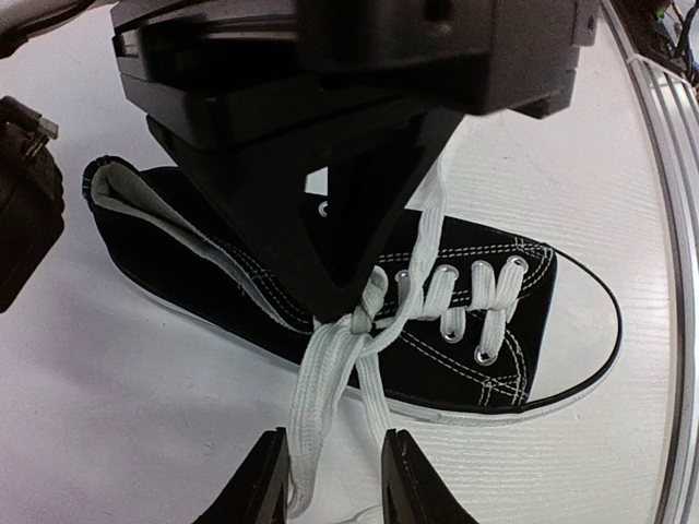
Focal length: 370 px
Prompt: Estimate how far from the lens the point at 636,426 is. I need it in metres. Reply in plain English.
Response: Roughly 0.161 m from the viewpoint.

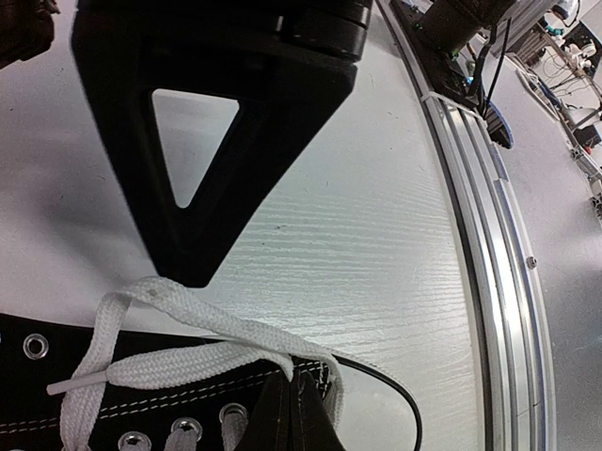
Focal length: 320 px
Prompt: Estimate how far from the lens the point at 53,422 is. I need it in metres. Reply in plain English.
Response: Roughly 0.061 m from the viewpoint.

